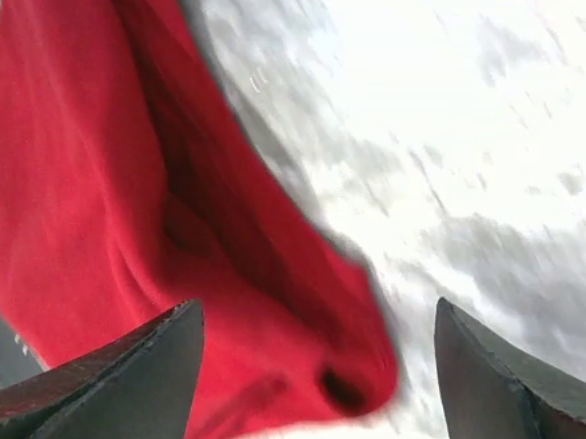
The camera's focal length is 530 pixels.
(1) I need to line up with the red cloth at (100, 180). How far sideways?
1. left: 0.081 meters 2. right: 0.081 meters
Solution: 1.
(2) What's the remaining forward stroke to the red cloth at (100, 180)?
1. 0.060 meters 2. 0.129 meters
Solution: 1.
